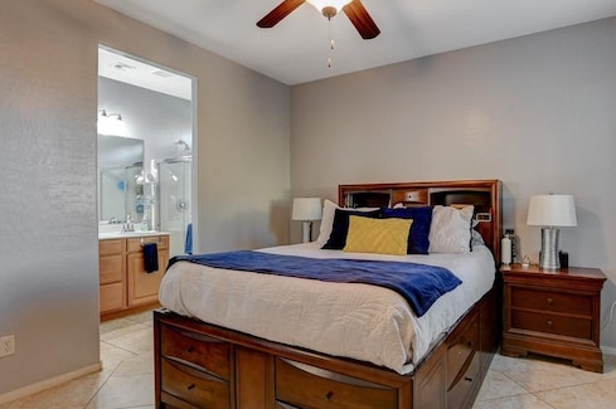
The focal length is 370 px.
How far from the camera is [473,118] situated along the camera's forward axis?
3.46m

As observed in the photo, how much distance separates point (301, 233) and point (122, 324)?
2171 millimetres

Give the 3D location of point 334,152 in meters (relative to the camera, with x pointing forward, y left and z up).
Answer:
(4.46, -0.33, 0.62)

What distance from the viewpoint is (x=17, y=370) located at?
2.58m

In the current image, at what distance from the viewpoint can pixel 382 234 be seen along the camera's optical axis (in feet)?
9.51

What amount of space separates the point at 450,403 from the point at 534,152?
2.40m

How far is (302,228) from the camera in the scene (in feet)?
15.1

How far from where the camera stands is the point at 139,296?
441 cm

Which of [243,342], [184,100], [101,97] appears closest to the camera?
[243,342]

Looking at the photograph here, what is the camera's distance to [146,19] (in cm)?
321

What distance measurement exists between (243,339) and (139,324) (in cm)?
272

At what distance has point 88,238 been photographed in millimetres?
2932

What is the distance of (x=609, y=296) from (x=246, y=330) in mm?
2949

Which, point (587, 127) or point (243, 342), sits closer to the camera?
point (243, 342)

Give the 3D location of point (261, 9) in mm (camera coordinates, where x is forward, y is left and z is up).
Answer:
(2945, 353, 1530)

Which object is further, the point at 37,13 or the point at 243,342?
the point at 37,13

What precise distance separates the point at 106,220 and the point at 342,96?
3.31m

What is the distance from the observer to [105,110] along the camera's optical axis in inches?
189

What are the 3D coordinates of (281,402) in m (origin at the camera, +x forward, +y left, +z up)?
(1.72, 0.12, -0.91)

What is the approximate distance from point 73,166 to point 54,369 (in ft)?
4.69

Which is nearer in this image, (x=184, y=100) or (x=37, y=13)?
(x=37, y=13)

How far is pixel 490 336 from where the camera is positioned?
2.73 metres

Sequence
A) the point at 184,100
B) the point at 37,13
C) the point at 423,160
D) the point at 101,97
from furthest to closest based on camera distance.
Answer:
the point at 184,100
the point at 101,97
the point at 423,160
the point at 37,13
